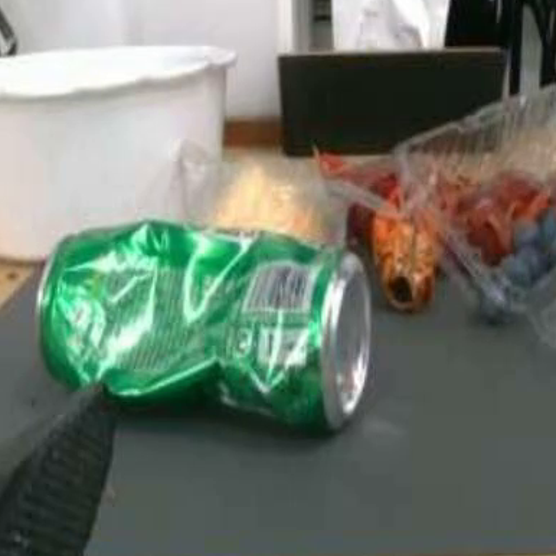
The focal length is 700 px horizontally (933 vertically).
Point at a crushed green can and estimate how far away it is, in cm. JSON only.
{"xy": [206, 321], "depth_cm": 29.9}
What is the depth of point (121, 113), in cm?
44.2
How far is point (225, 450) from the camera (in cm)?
28.6
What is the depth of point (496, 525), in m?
0.245
